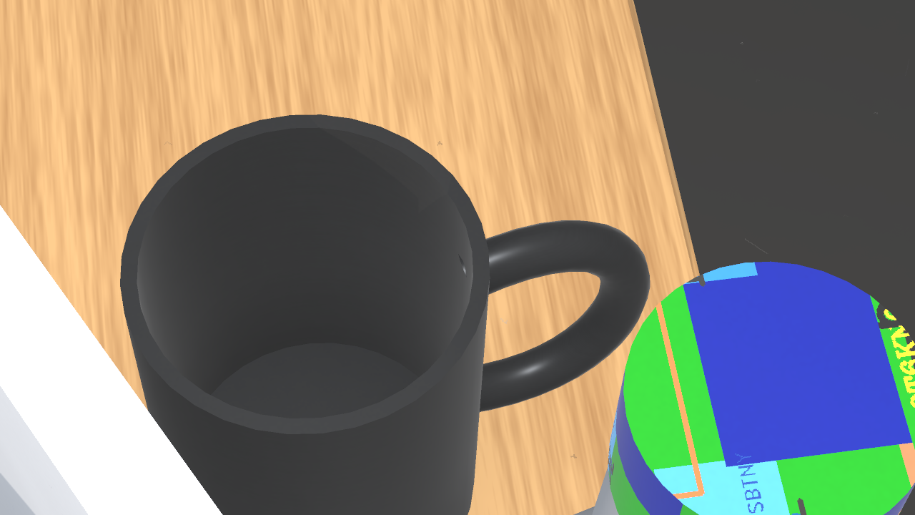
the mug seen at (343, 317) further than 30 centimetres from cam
Yes
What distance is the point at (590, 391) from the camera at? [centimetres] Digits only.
45.3
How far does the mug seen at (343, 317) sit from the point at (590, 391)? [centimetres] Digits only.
5.8
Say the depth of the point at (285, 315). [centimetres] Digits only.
43.9
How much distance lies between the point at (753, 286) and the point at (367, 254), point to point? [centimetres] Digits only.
22.0
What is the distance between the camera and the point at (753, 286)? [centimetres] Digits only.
20.1
